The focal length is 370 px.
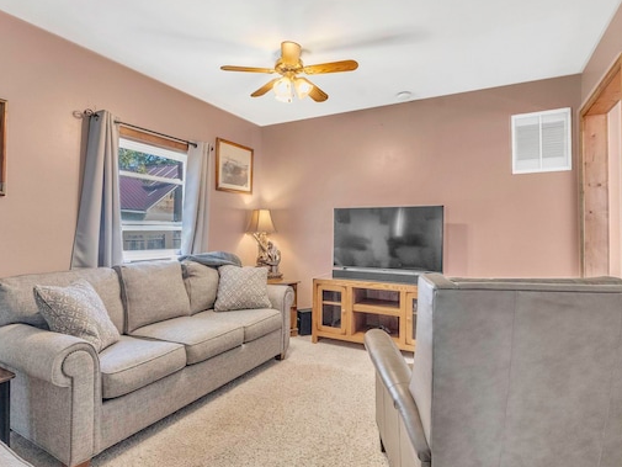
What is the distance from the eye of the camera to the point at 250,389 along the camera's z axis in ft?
9.00

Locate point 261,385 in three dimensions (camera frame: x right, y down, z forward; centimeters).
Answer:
(-38, 115, 283)

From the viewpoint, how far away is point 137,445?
2.01 metres

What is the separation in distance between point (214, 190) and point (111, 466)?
2.79m

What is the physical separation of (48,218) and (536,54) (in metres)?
3.85

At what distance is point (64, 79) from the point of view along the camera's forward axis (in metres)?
2.59

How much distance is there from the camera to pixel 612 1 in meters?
2.31

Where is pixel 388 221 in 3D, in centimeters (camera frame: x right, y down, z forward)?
(77, -13, 384)

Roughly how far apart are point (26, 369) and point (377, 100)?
3.67 metres

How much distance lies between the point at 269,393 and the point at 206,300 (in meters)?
0.99

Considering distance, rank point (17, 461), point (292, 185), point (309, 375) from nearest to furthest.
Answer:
point (17, 461)
point (309, 375)
point (292, 185)

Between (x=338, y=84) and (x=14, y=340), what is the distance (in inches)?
123

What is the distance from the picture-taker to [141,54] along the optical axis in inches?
112

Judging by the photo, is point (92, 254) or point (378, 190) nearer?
point (92, 254)

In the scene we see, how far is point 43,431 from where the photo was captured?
1777 mm

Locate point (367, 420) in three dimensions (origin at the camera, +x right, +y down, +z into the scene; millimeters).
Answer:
(342, 1155, 2360)

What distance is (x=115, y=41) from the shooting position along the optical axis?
103 inches

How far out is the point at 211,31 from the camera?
8.21ft

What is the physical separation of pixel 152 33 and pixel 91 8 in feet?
1.32

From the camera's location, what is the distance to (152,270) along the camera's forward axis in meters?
2.86

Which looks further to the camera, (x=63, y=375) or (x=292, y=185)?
(x=292, y=185)

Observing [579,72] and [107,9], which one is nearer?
[107,9]

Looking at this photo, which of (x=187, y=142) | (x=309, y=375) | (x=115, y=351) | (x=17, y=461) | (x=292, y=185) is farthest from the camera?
(x=292, y=185)
